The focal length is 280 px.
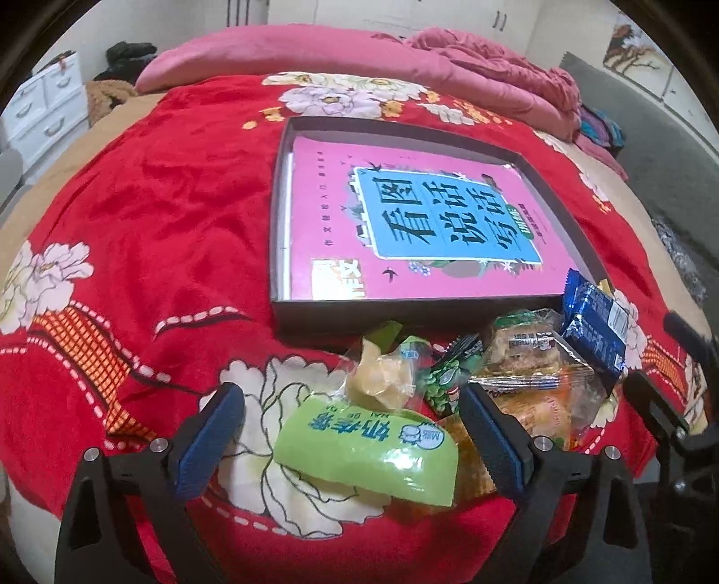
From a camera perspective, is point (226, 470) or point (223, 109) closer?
point (226, 470)

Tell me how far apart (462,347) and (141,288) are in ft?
0.66

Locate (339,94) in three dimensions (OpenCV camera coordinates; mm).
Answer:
(-22, -323, 328)

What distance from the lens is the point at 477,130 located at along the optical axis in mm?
331

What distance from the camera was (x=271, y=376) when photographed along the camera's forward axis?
0.13 m

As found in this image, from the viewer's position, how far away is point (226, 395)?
0.09 metres

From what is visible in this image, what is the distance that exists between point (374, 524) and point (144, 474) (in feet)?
0.34

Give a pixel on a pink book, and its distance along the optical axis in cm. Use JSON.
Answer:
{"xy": [324, 202], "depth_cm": 20.7}

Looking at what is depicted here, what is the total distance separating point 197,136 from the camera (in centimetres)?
23.9

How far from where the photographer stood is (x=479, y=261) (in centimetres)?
20.1

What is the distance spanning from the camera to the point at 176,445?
6.3 cm

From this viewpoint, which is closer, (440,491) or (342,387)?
(440,491)

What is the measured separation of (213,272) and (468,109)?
539 mm

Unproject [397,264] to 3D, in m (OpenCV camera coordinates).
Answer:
(0.029, -0.029, 0.186)

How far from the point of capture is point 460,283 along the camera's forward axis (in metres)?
0.19

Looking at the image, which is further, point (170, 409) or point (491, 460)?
point (170, 409)

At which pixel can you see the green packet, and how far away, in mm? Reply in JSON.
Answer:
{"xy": [369, 449], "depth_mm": 101}

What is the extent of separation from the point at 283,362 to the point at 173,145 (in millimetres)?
289

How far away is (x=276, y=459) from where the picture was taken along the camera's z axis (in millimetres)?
108
